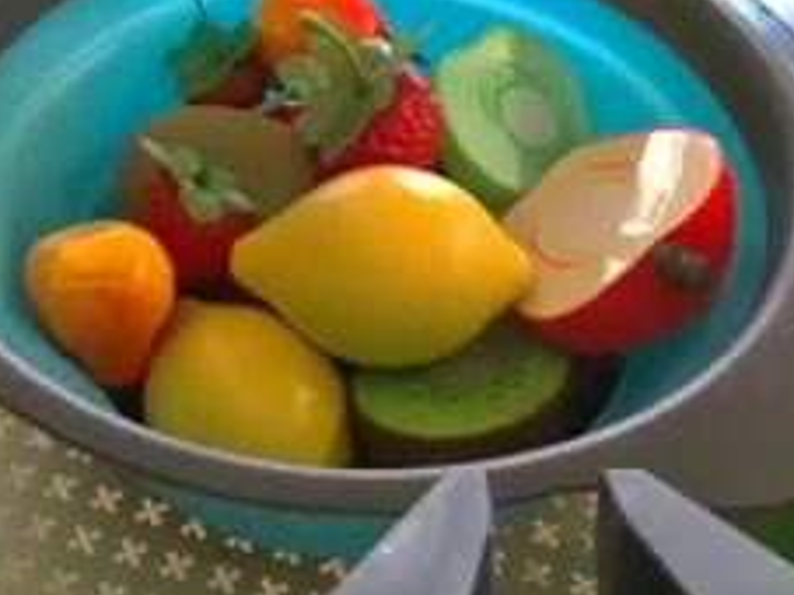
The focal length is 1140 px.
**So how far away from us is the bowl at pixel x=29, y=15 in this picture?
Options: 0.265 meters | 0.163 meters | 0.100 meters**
0.265 meters

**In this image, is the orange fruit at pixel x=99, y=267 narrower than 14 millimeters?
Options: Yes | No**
No

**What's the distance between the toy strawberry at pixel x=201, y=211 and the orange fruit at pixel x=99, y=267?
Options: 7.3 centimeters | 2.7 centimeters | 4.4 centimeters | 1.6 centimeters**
2.7 centimeters

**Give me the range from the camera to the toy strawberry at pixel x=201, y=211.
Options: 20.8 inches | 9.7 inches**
9.7 inches

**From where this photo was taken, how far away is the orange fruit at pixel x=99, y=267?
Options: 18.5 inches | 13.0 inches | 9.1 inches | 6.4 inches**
9.1 inches

